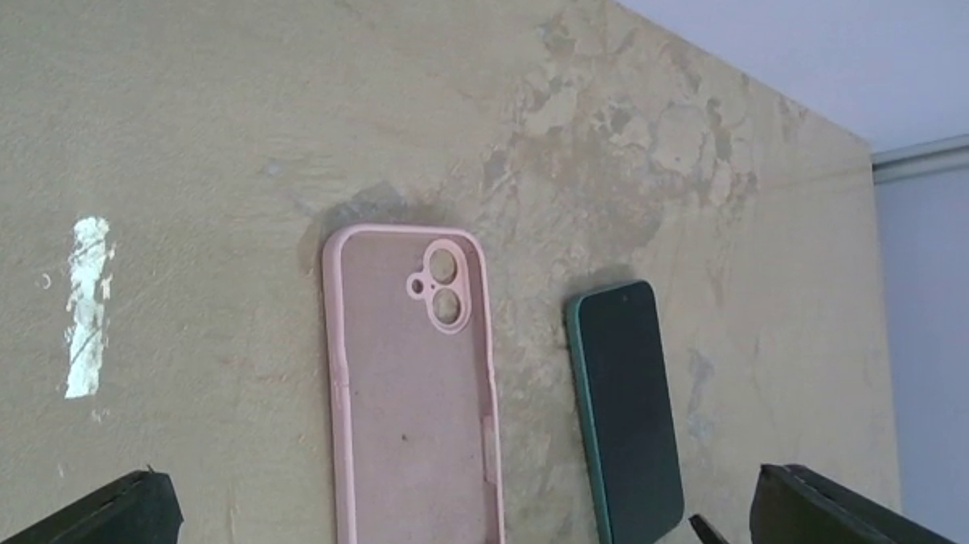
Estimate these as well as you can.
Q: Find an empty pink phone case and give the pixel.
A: 415,417
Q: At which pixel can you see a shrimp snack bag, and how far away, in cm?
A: shrimp snack bag not visible
